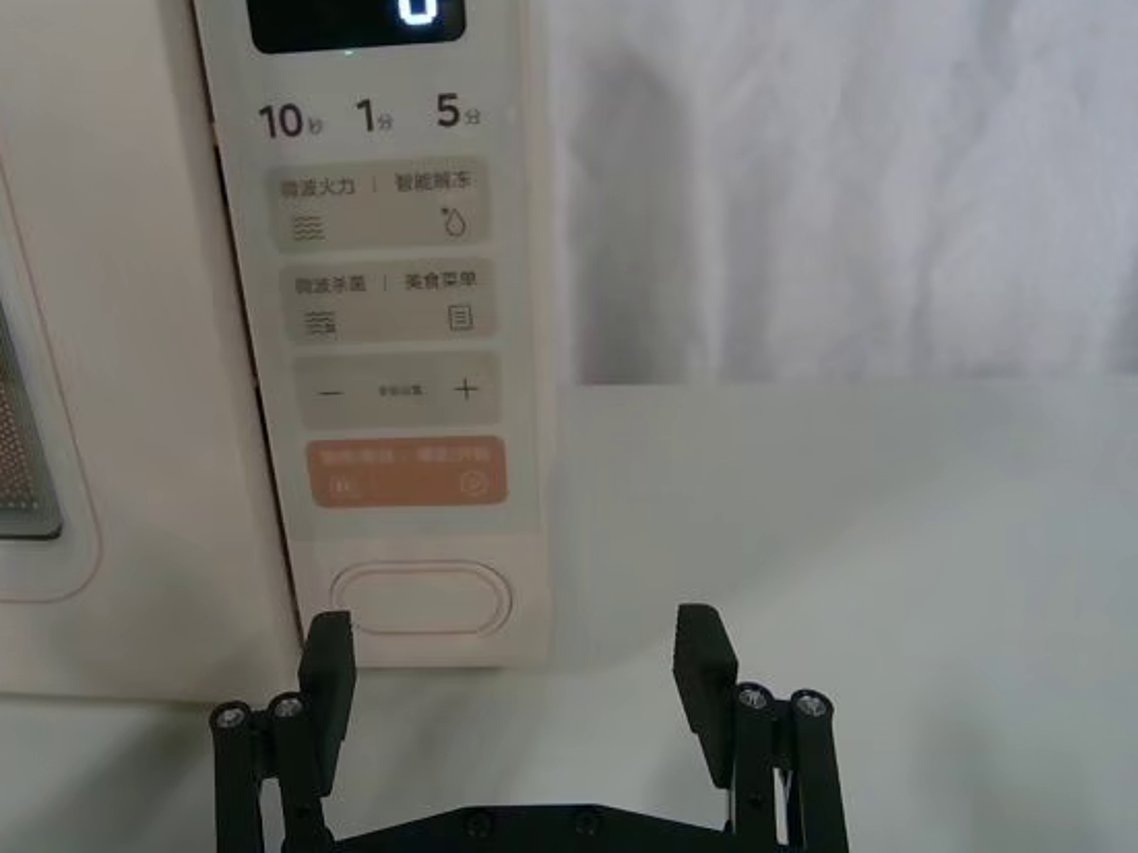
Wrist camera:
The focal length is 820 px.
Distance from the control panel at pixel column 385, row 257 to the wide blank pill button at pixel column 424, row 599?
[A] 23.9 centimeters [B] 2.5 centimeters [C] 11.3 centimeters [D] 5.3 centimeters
C

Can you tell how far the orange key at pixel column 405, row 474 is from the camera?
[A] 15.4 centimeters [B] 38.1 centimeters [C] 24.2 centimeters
C

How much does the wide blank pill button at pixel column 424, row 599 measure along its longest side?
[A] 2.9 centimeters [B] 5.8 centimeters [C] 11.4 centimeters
B

